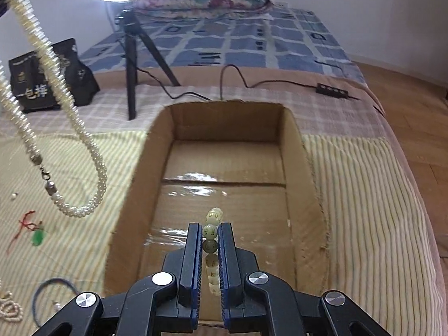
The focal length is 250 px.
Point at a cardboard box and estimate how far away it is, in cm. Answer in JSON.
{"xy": [235, 157], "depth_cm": 33.1}
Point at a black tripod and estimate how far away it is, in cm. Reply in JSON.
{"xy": [128, 20], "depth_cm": 37.1}
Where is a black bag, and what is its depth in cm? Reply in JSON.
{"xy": [29, 86], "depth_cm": 46.1}
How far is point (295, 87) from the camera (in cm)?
47.3
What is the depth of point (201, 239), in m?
0.104
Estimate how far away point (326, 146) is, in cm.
33.8
